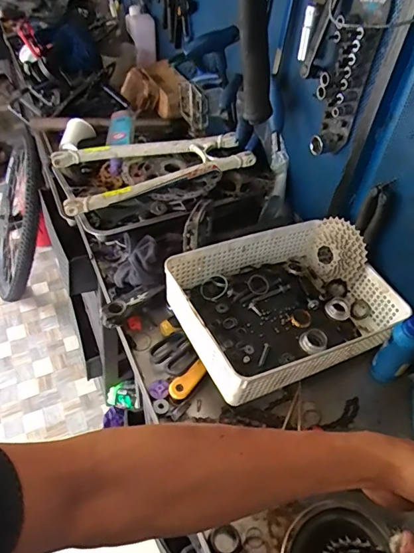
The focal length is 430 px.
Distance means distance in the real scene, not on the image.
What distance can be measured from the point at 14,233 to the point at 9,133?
0.828 metres

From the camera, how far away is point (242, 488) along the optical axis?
0.337m

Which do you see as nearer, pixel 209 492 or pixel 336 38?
pixel 209 492

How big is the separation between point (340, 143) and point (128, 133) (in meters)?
0.435

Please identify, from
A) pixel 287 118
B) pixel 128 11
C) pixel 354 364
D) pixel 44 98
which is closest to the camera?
pixel 354 364

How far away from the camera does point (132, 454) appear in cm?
31.1

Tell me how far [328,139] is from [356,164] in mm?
67

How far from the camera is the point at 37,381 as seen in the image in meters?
1.605

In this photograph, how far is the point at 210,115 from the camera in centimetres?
92.4

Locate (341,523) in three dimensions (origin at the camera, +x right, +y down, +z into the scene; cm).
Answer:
(17.0, 31.3, 54.7)

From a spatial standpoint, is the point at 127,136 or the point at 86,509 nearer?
the point at 86,509

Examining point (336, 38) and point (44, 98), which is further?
point (44, 98)

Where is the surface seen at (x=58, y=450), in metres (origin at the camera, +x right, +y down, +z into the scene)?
(-0.105, 0.123, 0.305)

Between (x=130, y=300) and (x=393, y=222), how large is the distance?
0.442 m

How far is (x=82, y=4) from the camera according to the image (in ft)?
4.653

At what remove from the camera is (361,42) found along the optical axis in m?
0.601

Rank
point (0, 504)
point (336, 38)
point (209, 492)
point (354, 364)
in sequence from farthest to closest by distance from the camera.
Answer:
point (354, 364), point (336, 38), point (209, 492), point (0, 504)

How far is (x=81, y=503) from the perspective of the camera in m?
0.290

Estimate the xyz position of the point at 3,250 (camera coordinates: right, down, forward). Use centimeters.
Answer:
(-90.0, -11.6, 190.8)

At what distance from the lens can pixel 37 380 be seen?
1.604m

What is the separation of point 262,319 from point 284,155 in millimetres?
376

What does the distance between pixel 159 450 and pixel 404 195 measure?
1.720 feet

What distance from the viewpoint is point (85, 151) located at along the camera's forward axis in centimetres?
84.4
